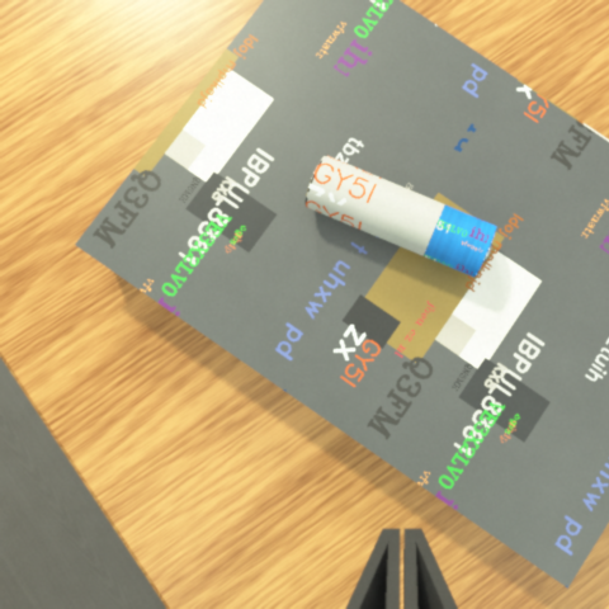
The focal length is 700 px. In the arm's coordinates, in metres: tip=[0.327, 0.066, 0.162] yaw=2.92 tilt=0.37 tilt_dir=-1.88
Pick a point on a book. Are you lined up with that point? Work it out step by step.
Book: pixel (406, 333)
Going straight down, the gripper lands at: (390, 477)
Gap right in the image ≈ 0.005 m
Gap up in the image ≈ 0.058 m
Image right, in the arm's axes = (cos(yaw), sin(yaw)) = (cos(2.92), sin(2.92)) = (-0.976, 0.220)
Image up, in the arm's axes = (-sin(yaw), cos(yaw)) = (-0.220, -0.976)
Move = gap right * image right + gap up * image up = 0.005 * (-0.976, 0.220) + 0.058 * (-0.220, -0.976) = (-0.018, -0.056) m
New position = tip + move = (0.327, 0.066) + (-0.018, -0.056) = (0.309, 0.010) m
Length of the move = sqrt((-0.018)^2 + (-0.056)^2) = 0.059 m
Lined up (within 0.02 m)? 0.059 >= 0.02, so no
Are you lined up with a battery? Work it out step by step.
Battery: pixel (400, 216)
Going straight down, the gripper lands at: (390, 477)
Gap right in the image ≈ 0.002 m
Gap up in the image ≈ 0.099 m
Image right, in the arm's axes = (cos(yaw), sin(yaw)) = (cos(2.92), sin(2.92)) = (-0.976, 0.220)
Image up, in the arm's axes = (-sin(yaw), cos(yaw)) = (-0.220, -0.976)
Move = gap right * image right + gap up * image up = 0.002 * (-0.976, 0.220) + 0.099 * (-0.220, -0.976) = (-0.024, -0.096) m
New position = tip + move = (0.327, 0.066) + (-0.024, -0.096) = (0.303, -0.030) m
Length of the move = sqrt((-0.024)^2 + (-0.096)^2) = 0.099 m
Lined up (within 0.02 m)? 0.099 >= 0.02, so no
